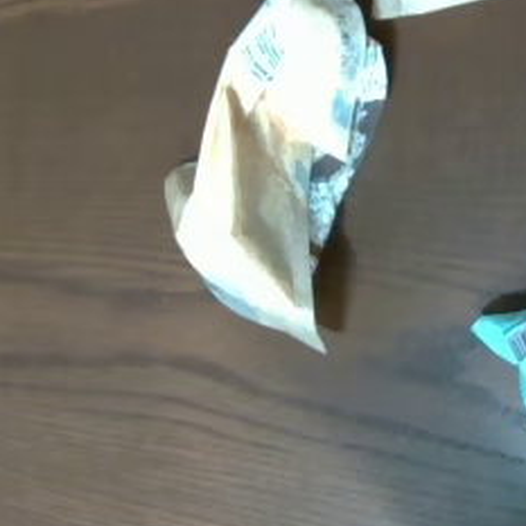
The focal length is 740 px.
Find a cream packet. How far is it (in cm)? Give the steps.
Pixel: (296, 102)
Opposite edges: (209, 116), (363, 153)
Size in the image = sqrt((363 - 209)**2 + (153 - 116)**2) = 158 px
Actual size ~ 8.7 cm
Distance = focal length * actual size / size in the image = 740 * 8.7 / 158 = 40.7 cm
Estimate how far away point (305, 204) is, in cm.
40.2
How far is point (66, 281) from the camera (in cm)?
50.3
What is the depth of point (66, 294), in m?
0.50
